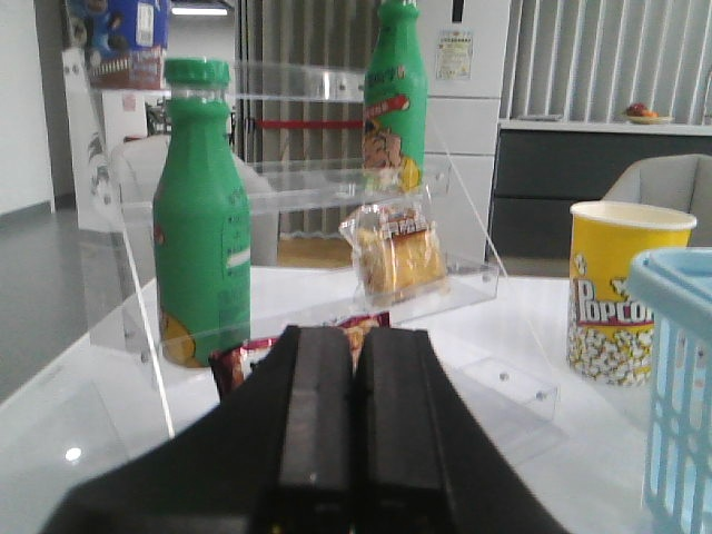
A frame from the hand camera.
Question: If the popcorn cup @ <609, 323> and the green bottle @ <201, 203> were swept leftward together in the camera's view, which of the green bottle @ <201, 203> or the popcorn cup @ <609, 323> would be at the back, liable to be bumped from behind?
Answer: The popcorn cup.

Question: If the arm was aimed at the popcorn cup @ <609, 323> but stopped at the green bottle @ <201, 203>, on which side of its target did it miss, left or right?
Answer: Left.

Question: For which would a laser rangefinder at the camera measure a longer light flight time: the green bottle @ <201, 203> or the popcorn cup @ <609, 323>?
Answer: The popcorn cup.

